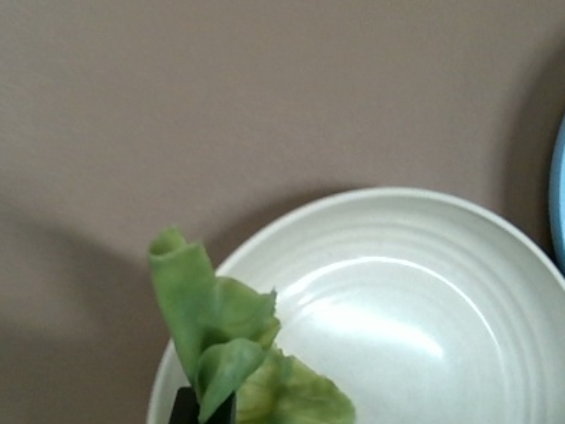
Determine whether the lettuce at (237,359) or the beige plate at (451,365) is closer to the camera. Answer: lettuce
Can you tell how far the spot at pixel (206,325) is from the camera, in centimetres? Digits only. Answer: 15.5
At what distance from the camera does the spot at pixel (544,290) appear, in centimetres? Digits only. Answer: 24.4
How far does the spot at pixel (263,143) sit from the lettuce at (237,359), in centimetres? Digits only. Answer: 11.5
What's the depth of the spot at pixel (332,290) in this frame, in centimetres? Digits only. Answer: 23.7
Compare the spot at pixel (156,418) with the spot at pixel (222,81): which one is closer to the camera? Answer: spot at pixel (156,418)
